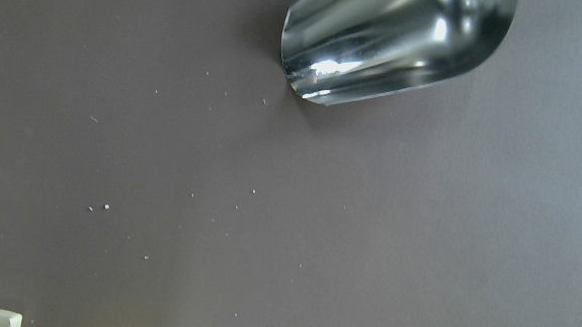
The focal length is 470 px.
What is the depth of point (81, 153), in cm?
32.9
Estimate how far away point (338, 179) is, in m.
0.337
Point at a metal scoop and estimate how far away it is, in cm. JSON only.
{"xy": [362, 38], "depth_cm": 31.0}
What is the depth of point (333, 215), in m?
0.338
